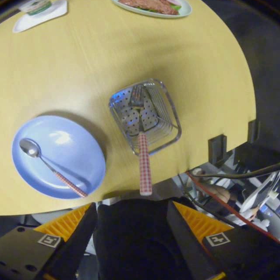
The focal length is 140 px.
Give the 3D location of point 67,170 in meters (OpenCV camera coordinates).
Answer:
(-0.159, 0.075, 0.281)

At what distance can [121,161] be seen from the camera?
0.312 metres

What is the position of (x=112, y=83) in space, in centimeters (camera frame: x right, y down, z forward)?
(-5.2, -12.6, 25.4)

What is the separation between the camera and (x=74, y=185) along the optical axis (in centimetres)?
26.3

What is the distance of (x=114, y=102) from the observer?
0.263 metres

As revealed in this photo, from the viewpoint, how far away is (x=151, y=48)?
24.3cm

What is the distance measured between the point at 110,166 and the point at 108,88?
0.631 feet

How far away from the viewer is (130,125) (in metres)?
0.287

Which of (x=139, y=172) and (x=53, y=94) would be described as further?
(x=139, y=172)

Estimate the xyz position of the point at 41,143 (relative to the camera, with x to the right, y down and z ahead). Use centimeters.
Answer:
(-20.4, 0.4, 25.0)

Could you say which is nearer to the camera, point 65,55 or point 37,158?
point 65,55

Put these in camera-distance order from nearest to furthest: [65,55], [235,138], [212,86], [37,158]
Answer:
[65,55]
[37,158]
[212,86]
[235,138]

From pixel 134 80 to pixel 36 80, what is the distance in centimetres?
20.3

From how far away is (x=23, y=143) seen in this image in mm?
229

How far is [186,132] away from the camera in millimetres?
324

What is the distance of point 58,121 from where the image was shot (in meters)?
0.237

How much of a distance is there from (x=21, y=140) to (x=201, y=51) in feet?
1.547

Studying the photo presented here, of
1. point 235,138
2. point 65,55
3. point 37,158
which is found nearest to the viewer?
point 65,55

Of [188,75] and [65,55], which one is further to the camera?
[188,75]

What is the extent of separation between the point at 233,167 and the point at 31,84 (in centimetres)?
212.4

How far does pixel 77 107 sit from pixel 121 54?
0.495 feet

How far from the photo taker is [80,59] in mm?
223

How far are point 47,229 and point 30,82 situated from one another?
0.300m
